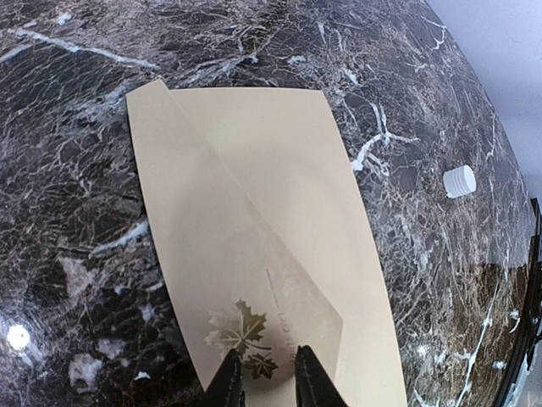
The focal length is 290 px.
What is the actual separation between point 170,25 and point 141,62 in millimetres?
31

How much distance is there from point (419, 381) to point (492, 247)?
0.609 feet

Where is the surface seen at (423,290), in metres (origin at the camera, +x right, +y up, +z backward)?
(0.109, -0.058, -0.171)

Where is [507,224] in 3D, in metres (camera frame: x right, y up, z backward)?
(0.322, -0.026, -0.289)

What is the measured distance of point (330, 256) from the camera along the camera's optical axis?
139 millimetres

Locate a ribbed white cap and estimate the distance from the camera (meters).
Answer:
(460,180), 0.199 meters

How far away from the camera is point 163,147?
0.113 m

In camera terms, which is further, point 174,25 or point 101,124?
point 174,25

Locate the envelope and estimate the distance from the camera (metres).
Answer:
[280, 186], 0.135 metres

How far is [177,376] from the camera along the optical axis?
0.315ft

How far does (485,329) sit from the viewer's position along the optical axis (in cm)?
21.2

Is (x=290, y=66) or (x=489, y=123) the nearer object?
(x=290, y=66)

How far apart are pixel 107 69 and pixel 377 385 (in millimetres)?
214

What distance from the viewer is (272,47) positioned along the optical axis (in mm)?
157

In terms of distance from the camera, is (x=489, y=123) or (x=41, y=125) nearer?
(x=41, y=125)

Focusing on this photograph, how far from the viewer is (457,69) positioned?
326 mm

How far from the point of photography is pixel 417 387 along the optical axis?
152 millimetres

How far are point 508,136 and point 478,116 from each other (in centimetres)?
17.4

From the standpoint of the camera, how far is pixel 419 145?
0.677ft
